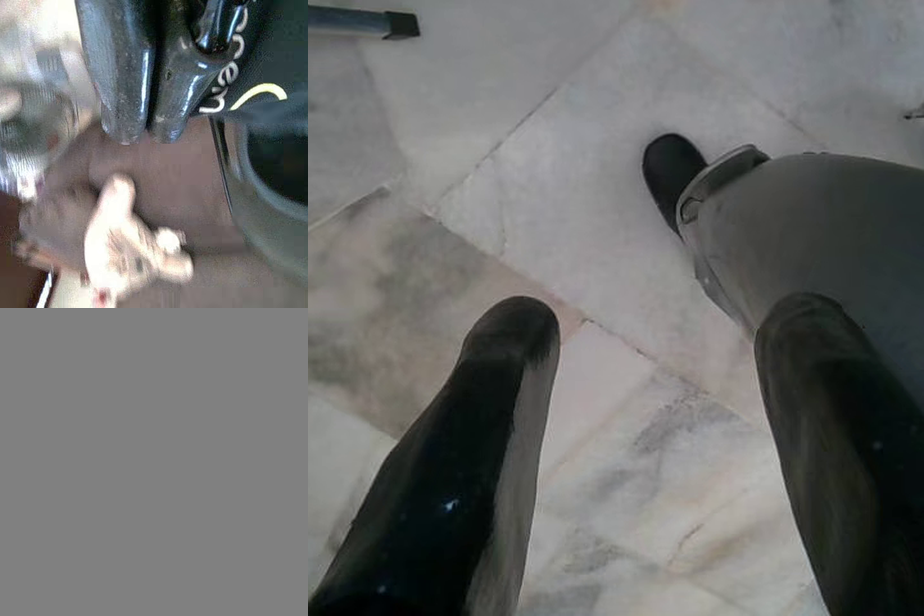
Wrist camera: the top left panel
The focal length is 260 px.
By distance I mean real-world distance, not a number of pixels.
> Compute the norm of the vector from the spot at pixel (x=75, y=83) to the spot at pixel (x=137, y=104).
about 33.1 in
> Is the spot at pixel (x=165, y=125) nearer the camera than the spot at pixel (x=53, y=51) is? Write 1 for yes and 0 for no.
1
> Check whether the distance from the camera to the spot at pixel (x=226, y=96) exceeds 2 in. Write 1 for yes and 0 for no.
1
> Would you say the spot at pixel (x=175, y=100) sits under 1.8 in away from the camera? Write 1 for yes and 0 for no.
0
